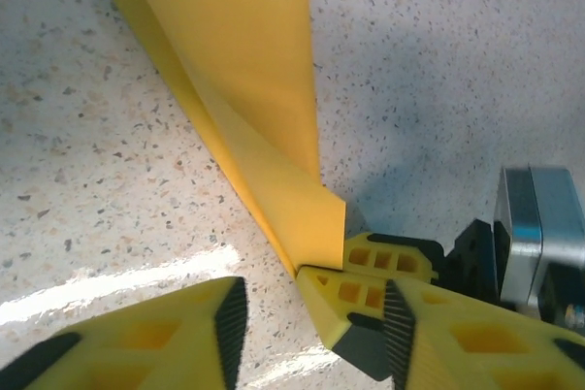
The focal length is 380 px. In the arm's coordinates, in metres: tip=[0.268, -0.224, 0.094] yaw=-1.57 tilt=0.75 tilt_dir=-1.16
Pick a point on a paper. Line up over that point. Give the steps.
Paper: pixel (229, 49)
Spot straight below the gripper: (184, 208)
Gap right in the image ≈ 0.022 m
Gap up in the image ≈ 0.065 m
Image right, in the arm's axes = (cos(yaw), sin(yaw)) = (cos(-1.57), sin(-1.57)) = (0.001, -1.000)
Image up, in the arm's axes = (-sin(yaw), cos(yaw)) = (1.000, 0.001)
Move = gap right * image right + gap up * image up = 0.022 * (0.001, -1.000) + 0.065 * (1.000, 0.001) = (0.065, -0.022) m
Goal = tip + move = (0.268, -0.224) + (0.065, -0.022) = (0.333, -0.246) m
Distance to move = sqrt(0.065^2 + (-0.022)^2) = 0.069 m
Lined up before the move (within 0.02 m)? 0.069 >= 0.02, so no
